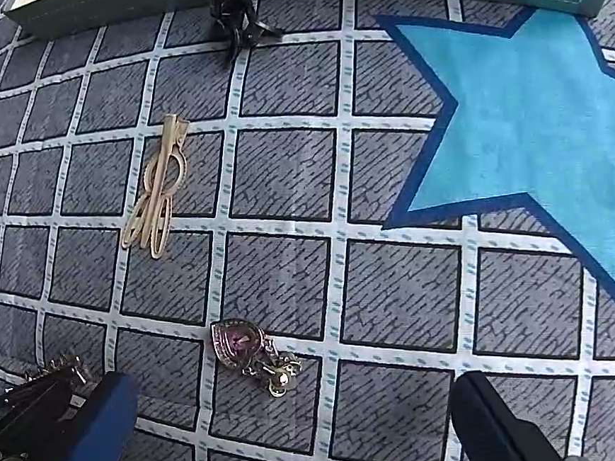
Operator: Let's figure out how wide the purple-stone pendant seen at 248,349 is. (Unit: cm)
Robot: 1.6 centimetres
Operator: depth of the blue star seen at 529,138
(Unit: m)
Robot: 0.130 metres
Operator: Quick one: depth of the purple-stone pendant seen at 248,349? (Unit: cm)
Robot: 14.2 centimetres
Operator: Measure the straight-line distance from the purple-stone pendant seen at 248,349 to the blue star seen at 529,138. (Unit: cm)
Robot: 12.1 centimetres
